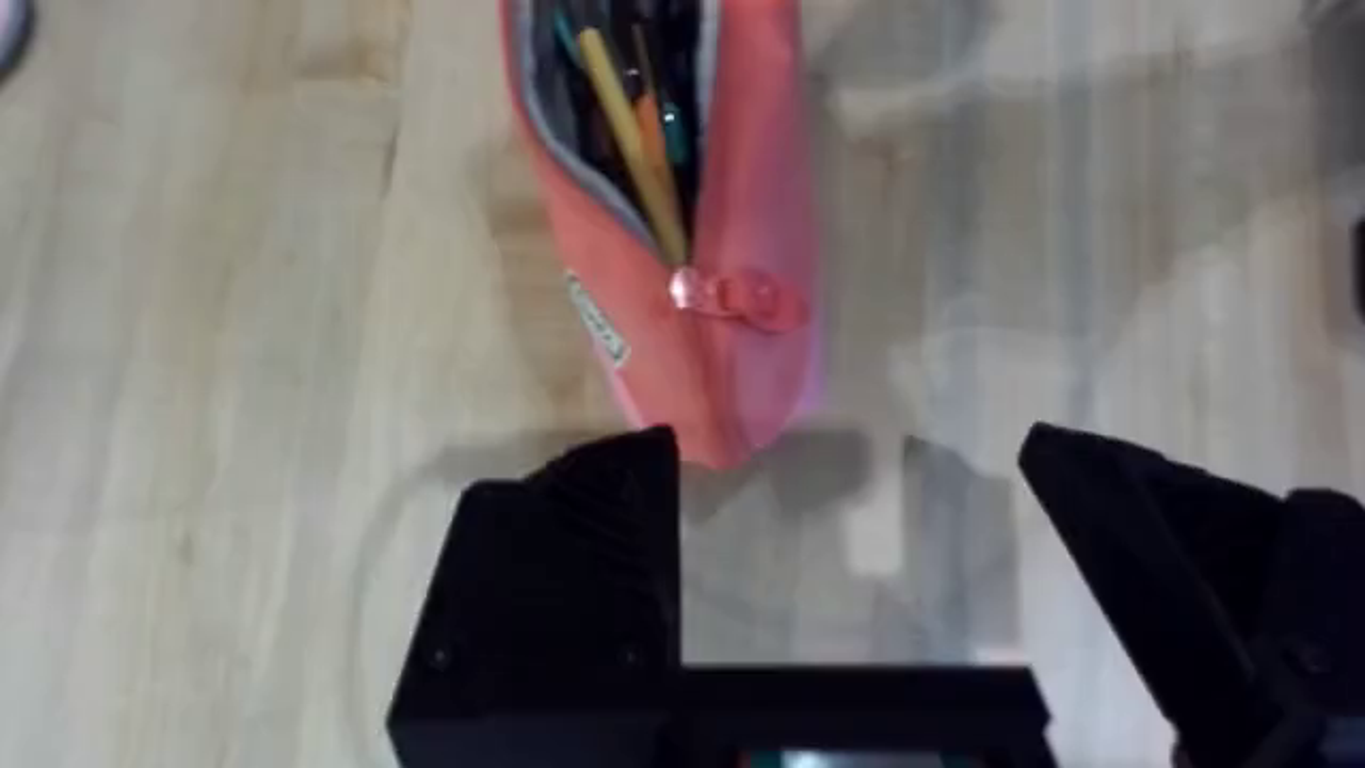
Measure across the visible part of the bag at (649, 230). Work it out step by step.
Actual size ≈ 9.0 cm
Opposite edges: (554, 238), (816, 218)
Apparent size = √((816 − 554)² + (238 − 218)²) = 263 px
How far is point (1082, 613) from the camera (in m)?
0.30
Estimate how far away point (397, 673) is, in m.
0.30
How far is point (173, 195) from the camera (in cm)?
32.5
